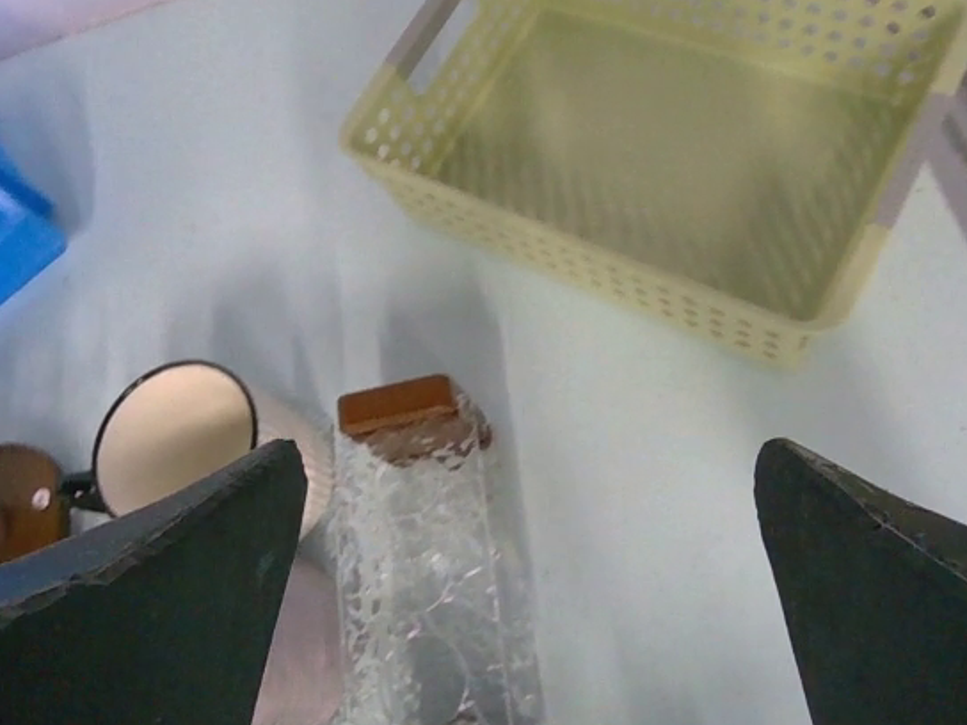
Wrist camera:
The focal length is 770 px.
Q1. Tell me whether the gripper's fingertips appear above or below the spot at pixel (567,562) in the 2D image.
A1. Above.

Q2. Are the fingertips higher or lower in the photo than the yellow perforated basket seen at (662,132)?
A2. Lower.

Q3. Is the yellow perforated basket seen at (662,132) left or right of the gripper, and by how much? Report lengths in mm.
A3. Right 84 millimeters.

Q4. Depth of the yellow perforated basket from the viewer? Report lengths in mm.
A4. ~478 millimeters.

